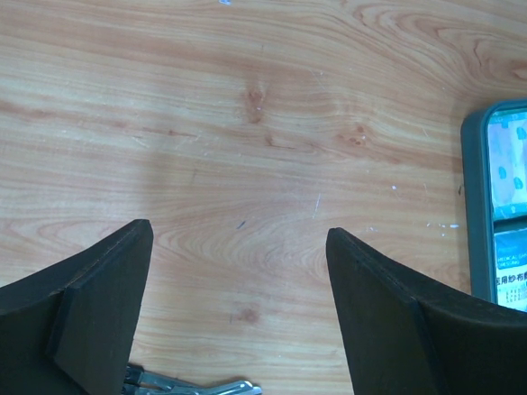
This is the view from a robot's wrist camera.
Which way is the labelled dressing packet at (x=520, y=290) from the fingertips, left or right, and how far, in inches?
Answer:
right by 10.0
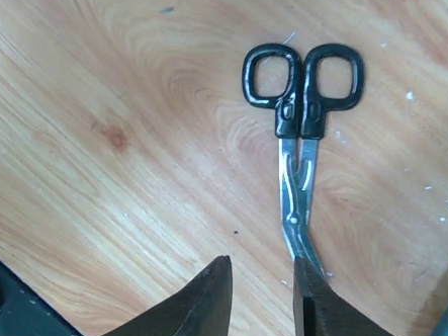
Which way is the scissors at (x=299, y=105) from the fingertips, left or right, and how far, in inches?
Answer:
right by 0.6
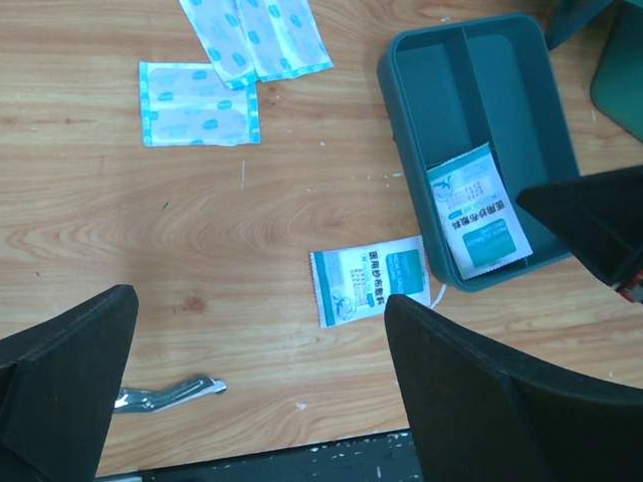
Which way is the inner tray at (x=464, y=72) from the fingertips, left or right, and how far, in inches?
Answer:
right by 6.7
